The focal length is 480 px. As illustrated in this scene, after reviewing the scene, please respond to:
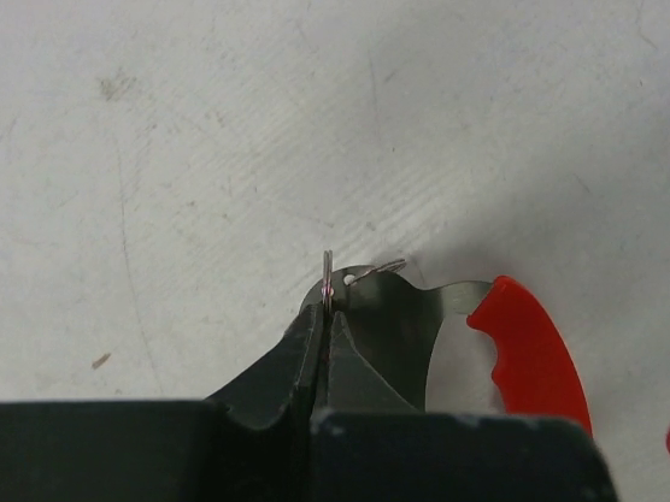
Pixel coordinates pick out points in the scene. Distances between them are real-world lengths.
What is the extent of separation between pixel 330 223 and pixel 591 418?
0.412 feet

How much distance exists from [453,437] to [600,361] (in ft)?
0.56

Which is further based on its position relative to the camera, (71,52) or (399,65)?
(71,52)

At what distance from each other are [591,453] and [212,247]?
195 mm

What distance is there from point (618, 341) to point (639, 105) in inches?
3.38

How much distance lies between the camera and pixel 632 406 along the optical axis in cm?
17.1

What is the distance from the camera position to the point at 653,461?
16.9 centimetres

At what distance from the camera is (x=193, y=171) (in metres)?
0.21

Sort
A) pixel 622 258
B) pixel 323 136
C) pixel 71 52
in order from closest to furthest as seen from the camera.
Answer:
1. pixel 622 258
2. pixel 323 136
3. pixel 71 52

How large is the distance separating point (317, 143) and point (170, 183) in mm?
71

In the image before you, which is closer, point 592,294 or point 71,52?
point 592,294

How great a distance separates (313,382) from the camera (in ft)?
0.29

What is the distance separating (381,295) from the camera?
18.1cm

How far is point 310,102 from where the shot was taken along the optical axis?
199 mm

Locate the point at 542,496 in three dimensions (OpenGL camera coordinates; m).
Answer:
(0.013, -0.016, -0.029)

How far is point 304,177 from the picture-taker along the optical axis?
0.20 m

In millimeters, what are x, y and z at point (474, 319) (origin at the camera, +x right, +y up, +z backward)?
(53, -26, -178)

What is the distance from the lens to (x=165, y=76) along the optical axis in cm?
21.5

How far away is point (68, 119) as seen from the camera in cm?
22.9

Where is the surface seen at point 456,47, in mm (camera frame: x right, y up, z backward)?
(47, 79, -184)

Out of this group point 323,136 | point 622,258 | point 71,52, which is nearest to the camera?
point 622,258

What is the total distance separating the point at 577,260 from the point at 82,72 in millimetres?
233
